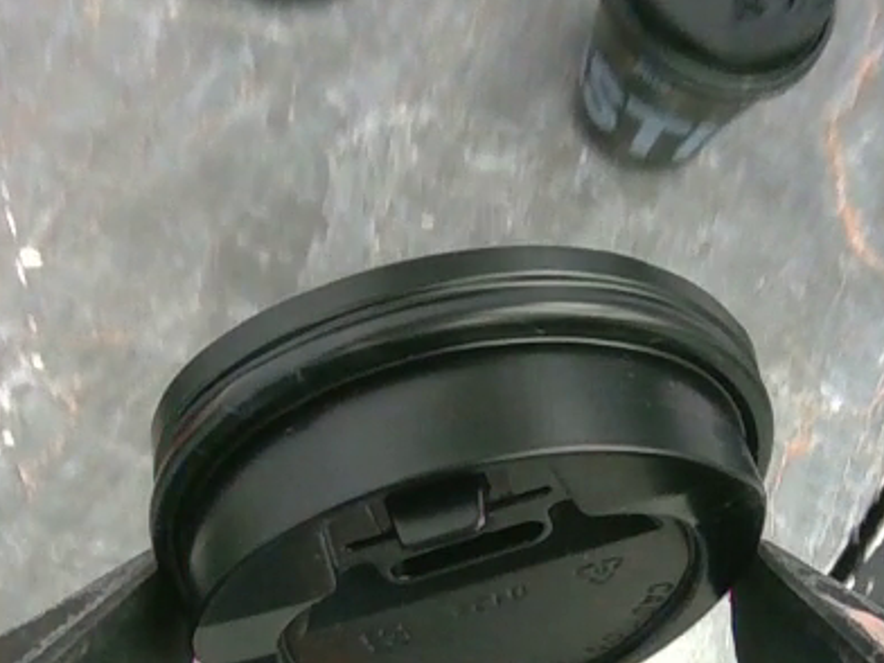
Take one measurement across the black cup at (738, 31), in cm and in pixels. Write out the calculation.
Physical size ≈ 8.3 cm
Endpoints: (594, 31), (828, 31)
Apparent size = 828 − 594 = 234 px
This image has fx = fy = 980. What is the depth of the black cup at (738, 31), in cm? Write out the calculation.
Depth = focal length × physical size ÷ apparent size = 980 × 8.3 ÷ 234 = 34.8 cm
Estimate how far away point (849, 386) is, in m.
0.433
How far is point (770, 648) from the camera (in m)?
0.126
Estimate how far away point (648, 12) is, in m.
0.339
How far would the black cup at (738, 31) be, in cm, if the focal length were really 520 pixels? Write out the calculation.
Depth = focal length × physical size ÷ apparent size = 520 × 8.3 ÷ 234 = 18.4 cm
